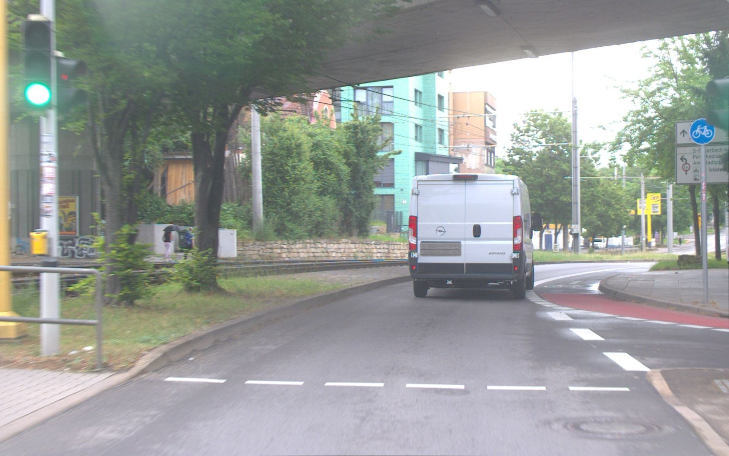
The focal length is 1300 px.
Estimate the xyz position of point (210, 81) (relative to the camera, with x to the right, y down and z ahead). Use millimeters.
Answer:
(-2079, -1933, 17850)

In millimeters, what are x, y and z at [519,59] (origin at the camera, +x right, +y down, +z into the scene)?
(4648, -4809, 38517)

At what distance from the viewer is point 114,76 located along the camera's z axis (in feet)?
47.5

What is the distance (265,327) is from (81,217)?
1754 inches

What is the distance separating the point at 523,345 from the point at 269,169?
5796 cm

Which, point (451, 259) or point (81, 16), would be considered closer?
point (81, 16)

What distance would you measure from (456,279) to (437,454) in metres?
14.0

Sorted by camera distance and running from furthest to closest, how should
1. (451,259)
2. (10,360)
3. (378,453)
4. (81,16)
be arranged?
1. (451,259)
2. (81,16)
3. (10,360)
4. (378,453)

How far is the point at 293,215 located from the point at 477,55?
37351 mm

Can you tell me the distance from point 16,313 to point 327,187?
63957 mm

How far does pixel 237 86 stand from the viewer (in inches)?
706

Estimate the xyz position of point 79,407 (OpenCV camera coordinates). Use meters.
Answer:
(-2.14, 1.39, 9.86)

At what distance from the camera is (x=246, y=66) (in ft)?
53.8

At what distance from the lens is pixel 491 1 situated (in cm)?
2964

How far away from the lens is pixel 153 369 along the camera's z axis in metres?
11.9

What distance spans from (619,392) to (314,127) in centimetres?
6911

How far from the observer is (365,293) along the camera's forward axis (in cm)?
2399

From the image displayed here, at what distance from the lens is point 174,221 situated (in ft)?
232

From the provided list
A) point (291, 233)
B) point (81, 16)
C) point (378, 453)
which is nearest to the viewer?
point (378, 453)

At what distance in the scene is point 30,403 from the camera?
32.4ft

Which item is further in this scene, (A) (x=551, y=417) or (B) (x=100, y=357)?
(B) (x=100, y=357)

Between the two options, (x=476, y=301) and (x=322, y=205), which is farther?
(x=322, y=205)

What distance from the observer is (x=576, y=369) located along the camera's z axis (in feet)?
41.7
